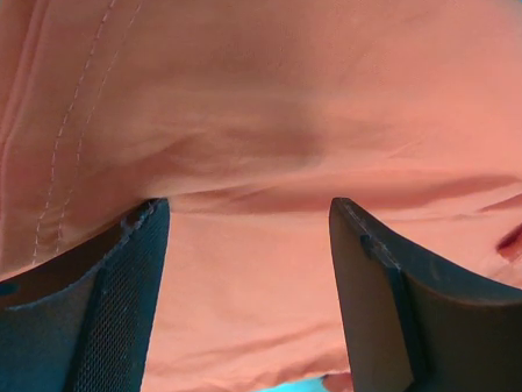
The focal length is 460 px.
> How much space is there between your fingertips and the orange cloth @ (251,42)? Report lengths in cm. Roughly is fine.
5
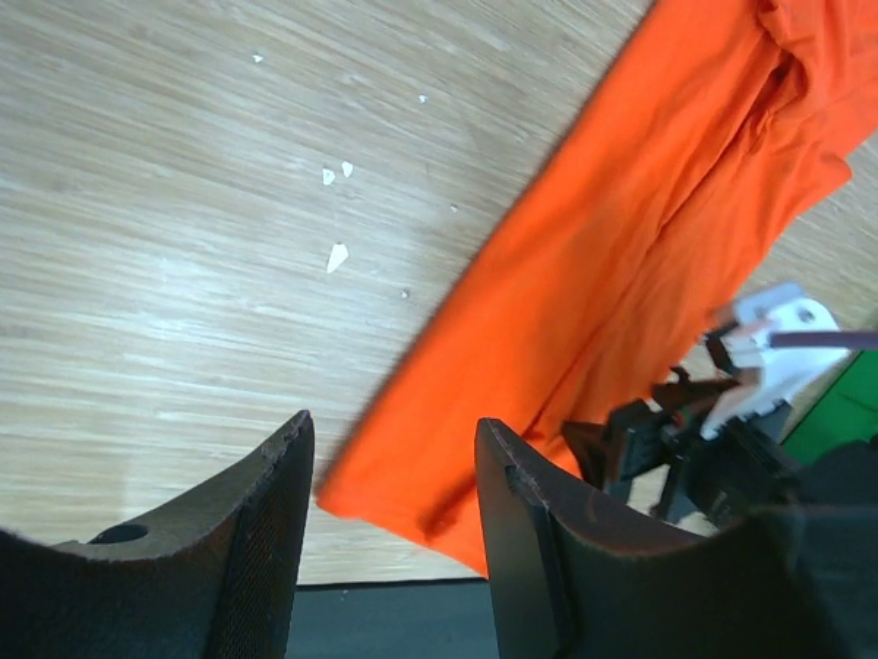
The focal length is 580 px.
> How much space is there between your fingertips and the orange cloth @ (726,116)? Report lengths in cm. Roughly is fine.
33
